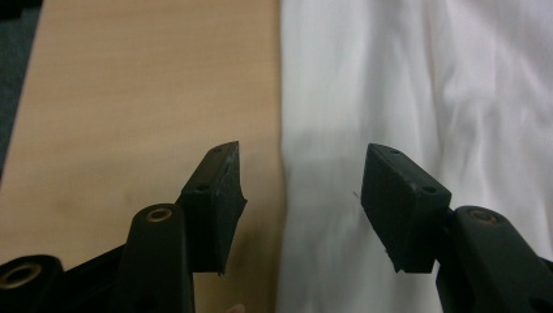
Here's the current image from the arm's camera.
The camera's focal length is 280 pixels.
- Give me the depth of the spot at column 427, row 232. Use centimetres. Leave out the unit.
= 7.6
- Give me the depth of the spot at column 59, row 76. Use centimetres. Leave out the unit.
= 17.4
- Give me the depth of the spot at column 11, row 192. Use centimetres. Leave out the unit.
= 15.0
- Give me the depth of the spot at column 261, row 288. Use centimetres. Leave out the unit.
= 14.2
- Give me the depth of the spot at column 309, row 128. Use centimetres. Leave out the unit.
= 17.1
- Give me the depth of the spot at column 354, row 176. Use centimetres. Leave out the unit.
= 16.4
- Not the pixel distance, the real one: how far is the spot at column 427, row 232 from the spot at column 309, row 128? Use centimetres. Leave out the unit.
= 10.4
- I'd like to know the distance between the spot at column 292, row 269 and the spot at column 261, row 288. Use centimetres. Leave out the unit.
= 1.9
